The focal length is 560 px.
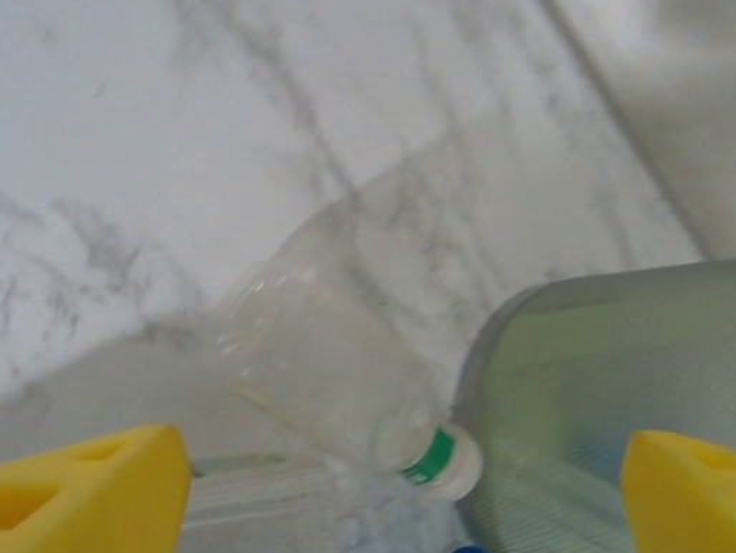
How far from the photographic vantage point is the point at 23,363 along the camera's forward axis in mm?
219

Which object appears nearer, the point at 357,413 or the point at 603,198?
the point at 357,413

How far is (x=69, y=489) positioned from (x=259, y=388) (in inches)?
8.03

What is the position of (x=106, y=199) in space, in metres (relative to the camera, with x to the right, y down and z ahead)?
(-0.109, -0.032, 0.240)

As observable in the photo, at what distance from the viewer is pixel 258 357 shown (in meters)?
0.274

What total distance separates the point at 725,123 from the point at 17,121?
512 mm

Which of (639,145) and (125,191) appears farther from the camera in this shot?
(639,145)

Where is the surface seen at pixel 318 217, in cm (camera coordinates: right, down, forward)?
(-2.6, -3.1, 29.9)

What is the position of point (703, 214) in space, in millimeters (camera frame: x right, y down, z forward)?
(346, -64, 556)

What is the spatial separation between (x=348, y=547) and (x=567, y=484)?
0.110 m

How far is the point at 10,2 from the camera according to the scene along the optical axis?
0.738 ft

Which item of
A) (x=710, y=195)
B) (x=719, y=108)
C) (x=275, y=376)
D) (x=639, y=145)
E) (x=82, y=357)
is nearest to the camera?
(x=82, y=357)

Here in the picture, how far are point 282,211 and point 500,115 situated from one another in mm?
188

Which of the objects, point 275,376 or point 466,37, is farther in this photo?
point 466,37

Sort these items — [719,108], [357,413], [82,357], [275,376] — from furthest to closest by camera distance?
[719,108], [357,413], [275,376], [82,357]

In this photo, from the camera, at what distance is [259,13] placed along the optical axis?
28.6 cm

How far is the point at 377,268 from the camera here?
1.044 ft

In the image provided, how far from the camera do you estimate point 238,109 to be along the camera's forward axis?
276 millimetres

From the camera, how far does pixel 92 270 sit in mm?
235

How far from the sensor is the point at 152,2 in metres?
0.256

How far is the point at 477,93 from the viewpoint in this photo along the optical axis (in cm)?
37.6

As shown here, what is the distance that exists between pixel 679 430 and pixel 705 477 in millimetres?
184

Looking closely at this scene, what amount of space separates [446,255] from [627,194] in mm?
230
